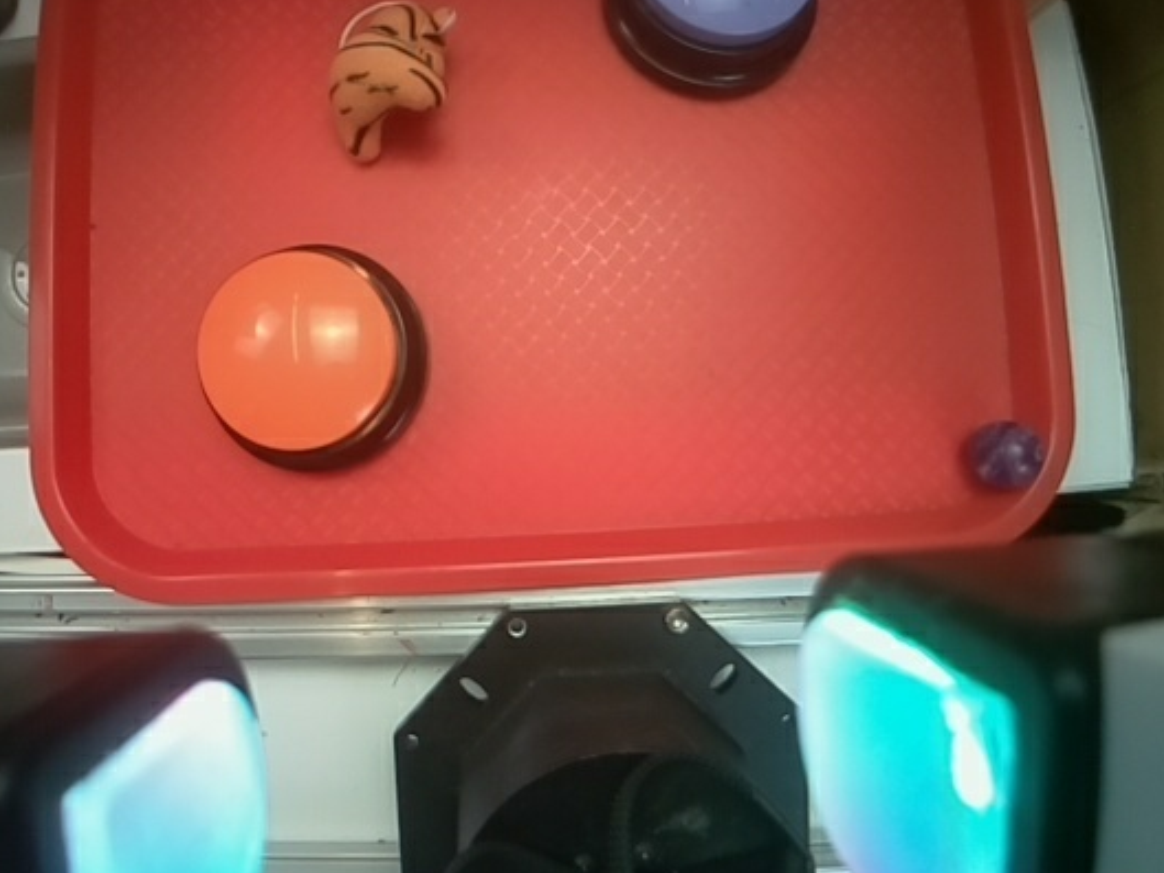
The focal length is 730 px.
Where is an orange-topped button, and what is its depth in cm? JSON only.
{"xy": [311, 355], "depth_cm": 26.2}
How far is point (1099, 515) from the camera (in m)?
0.30
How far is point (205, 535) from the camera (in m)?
0.29
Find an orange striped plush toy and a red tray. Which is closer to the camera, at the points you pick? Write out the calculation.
Orange striped plush toy: at (386, 75), depth ≈ 27.2 cm
Red tray: at (531, 313), depth ≈ 30.0 cm
Depths: 27.2 < 30.0
Closer to the camera: orange striped plush toy
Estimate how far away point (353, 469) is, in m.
0.29
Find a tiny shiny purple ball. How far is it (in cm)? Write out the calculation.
Location: (1004, 454)
Edges: (964, 456), (1046, 456)
Size in the image = 1046 - 964 = 82 px
True size ≈ 3.0 cm
Distance = focal length * true size / size in the image = 730 * 3.0 / 82 = 26.7 cm
